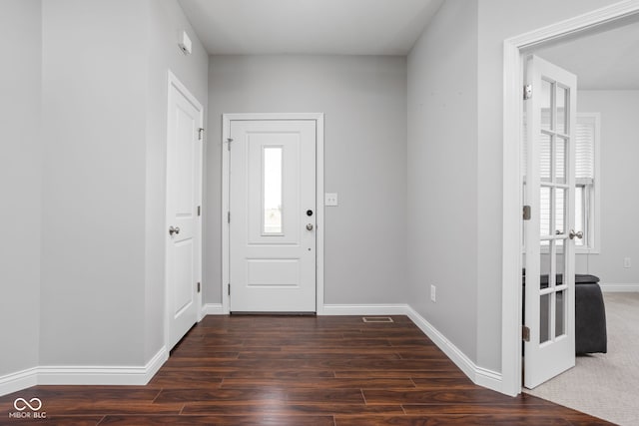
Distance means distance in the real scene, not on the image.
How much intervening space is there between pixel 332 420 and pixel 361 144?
2643 mm

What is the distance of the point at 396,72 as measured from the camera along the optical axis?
3.81m

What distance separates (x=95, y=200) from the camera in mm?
2256

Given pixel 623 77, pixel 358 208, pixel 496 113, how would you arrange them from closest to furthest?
pixel 496 113 < pixel 358 208 < pixel 623 77

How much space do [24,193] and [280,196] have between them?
2112mm

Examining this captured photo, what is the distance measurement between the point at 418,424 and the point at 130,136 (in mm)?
2301

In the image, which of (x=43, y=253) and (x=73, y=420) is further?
(x=43, y=253)

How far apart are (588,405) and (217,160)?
3.48m

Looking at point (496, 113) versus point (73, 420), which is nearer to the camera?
point (73, 420)

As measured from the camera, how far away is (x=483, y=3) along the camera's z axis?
2230 millimetres

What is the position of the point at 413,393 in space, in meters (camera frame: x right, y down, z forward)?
(0.55, 1.06, 2.16)

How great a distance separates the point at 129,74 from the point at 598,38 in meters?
4.07

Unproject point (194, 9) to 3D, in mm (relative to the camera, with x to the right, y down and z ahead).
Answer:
(-1009, -1640, 2957)

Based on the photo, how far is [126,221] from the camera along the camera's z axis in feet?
7.43

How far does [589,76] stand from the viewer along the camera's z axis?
4.48 meters

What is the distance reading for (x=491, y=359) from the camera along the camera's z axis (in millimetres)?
2232

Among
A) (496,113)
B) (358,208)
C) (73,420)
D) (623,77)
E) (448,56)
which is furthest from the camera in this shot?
(623,77)

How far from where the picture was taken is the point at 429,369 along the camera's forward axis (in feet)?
8.21

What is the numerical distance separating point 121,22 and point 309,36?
5.42 ft

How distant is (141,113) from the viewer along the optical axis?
2264mm

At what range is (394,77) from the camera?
3.81 m

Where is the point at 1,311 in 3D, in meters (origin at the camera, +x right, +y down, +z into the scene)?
(-1.82, 0.57, 2.11)

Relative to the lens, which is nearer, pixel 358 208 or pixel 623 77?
pixel 358 208
